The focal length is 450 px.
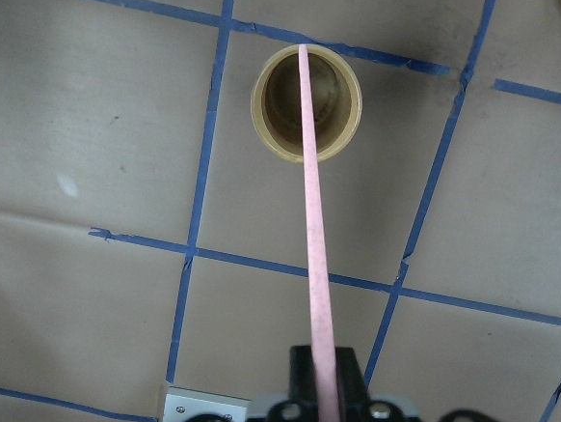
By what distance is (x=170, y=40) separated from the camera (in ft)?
1.401

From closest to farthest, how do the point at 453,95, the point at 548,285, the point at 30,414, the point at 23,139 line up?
the point at 453,95, the point at 23,139, the point at 548,285, the point at 30,414

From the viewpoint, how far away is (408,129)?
1.459 feet

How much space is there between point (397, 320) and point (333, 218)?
5.84 inches

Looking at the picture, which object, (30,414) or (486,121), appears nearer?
(486,121)

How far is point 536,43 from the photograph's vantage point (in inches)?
16.27

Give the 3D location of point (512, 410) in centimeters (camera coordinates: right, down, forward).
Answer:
(29.4, 25.3, 55.4)

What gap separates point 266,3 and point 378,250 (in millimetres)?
276

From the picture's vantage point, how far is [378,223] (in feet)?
1.572

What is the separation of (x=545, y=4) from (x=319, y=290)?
39.9 cm

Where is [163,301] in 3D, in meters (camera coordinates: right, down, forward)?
(-0.136, 0.105, 0.522)

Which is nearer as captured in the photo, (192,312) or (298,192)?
(298,192)

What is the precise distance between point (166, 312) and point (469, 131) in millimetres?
389

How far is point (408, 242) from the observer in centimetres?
48.5

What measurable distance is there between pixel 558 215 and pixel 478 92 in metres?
0.164

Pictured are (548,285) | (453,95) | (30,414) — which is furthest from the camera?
(30,414)

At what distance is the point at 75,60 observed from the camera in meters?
0.437

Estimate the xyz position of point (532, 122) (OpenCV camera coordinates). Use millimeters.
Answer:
(252, -89, 437)

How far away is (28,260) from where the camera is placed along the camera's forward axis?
511mm

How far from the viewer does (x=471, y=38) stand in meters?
0.415

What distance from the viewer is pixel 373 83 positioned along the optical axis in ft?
1.417

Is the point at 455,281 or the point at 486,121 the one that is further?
the point at 455,281

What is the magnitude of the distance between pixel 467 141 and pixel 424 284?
0.542 feet
